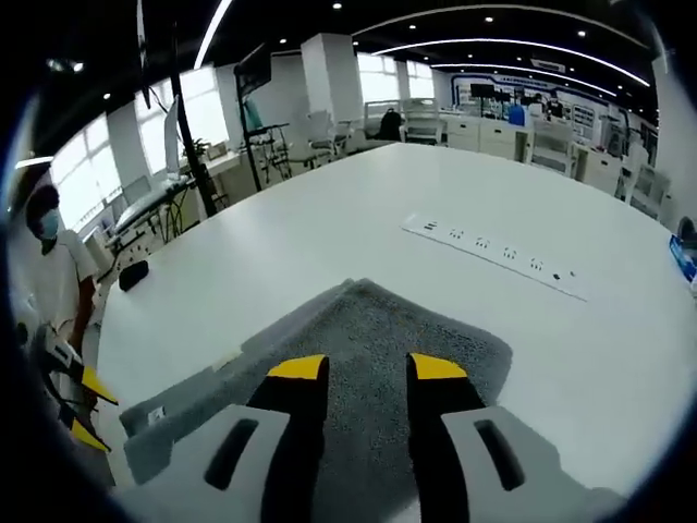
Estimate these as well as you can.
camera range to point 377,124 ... 2.50 m
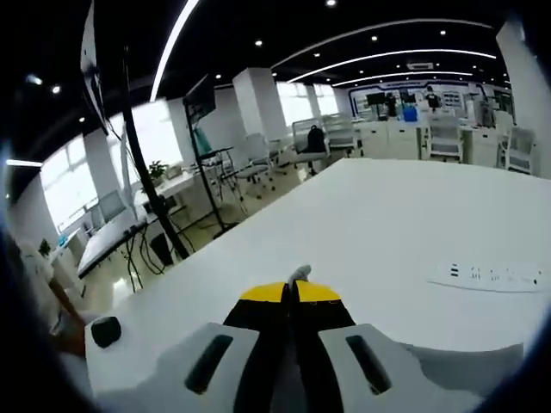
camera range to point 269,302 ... 0.08 m
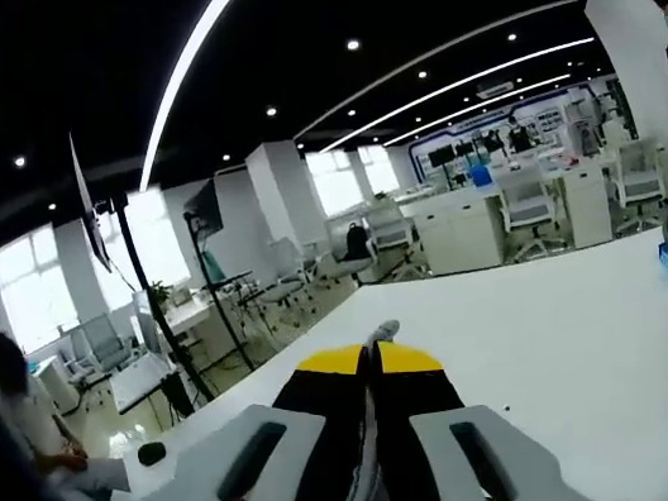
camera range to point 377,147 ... 5.33 m
